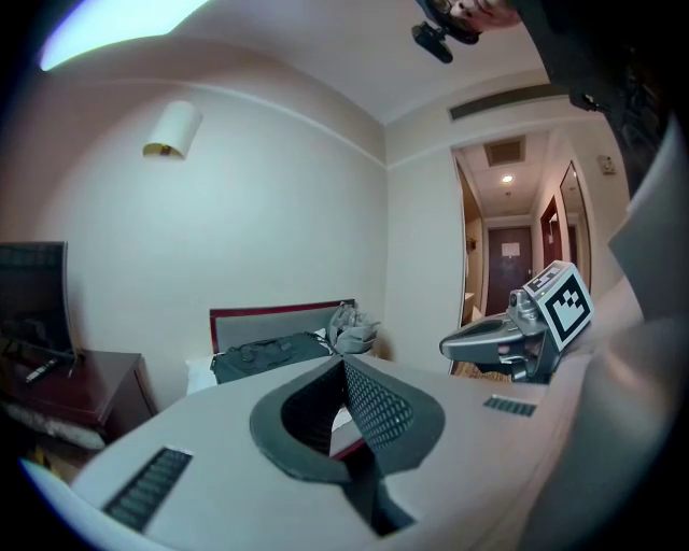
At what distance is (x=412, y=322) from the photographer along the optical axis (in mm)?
1270

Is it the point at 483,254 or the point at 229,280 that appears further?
the point at 483,254

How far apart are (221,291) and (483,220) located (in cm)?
373.5

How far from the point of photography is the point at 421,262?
1231 millimetres

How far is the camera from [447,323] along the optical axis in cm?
105.5

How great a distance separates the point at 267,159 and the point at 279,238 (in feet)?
1.522

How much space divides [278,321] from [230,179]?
30.55 inches

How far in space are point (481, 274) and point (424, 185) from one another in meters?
1.913

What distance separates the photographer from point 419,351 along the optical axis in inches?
47.47

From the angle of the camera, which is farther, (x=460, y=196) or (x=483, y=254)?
(x=483, y=254)

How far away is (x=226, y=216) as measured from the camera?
0.676 m

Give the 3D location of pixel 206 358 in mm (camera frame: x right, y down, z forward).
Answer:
(-622, 404, 599)

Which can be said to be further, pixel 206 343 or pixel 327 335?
pixel 327 335

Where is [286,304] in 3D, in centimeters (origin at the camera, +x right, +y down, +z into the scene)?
(-28.4, 16.8, 88.3)

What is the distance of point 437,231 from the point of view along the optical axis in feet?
3.690

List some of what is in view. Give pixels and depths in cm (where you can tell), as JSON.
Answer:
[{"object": "bench", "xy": [281, 322], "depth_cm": 83.1}, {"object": "TV", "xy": [32, 297]}]

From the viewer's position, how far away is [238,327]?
69.9 centimetres

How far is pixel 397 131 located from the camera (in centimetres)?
131.4
